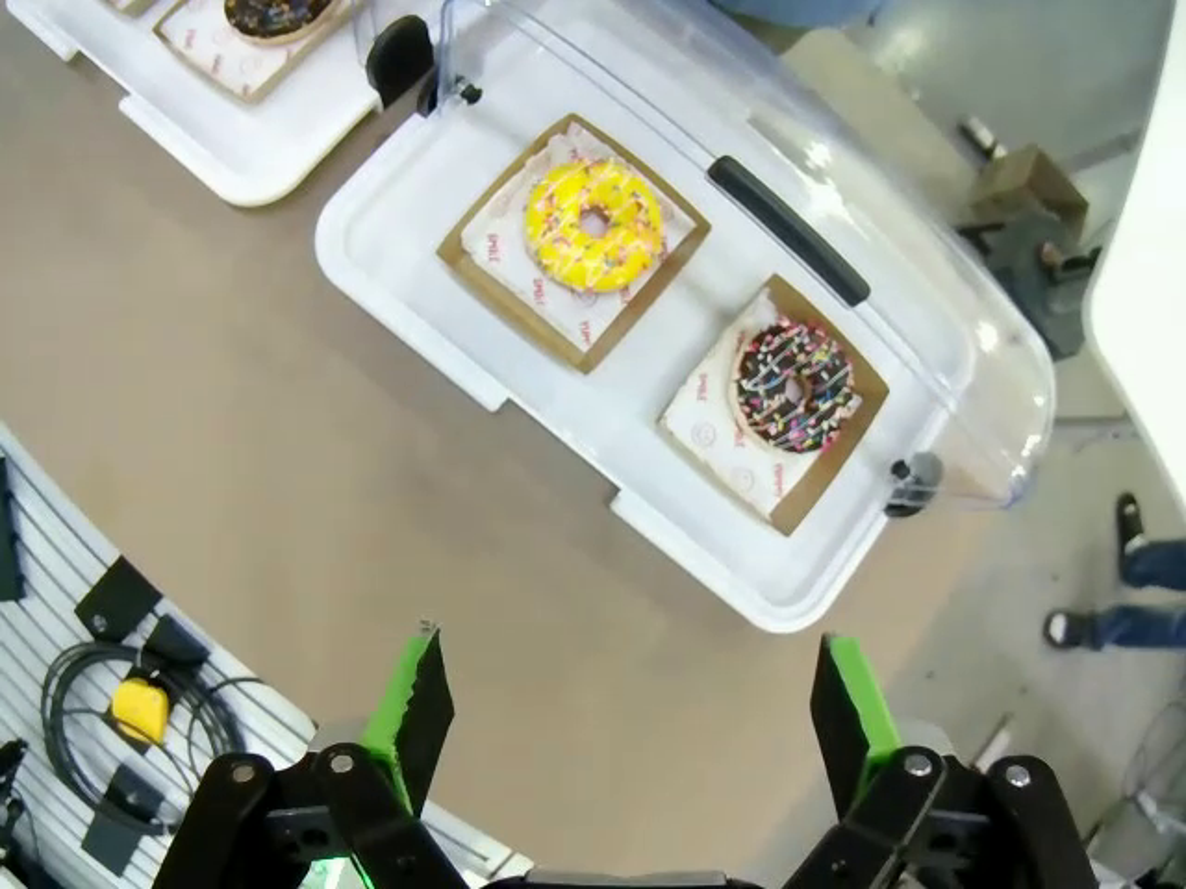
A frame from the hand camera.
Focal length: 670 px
If the arms must not cross, with one working from the image's left and the other from its right, which object goes to the left arm, the sprinkled donut near (792, 378) or the yellow donut near (582, 189)?
A: the yellow donut
B: the sprinkled donut
A
If the arm picks up the yellow donut near (582, 189) and sets it down on the sprinkled donut near (792, 378), is its sideways motion in the image rightward?
A: yes
B: no
A
Turn the image a quarter turn anticlockwise: which of the yellow donut near (582, 189) or the sprinkled donut near (792, 378) is then nearer the right-hand edge?
A: the yellow donut
B: the sprinkled donut
B
Working up from the photo's lower edge, would the sprinkled donut near (792, 378) be met later than the yellow donut near (582, 189)?
A: no
B: yes
A
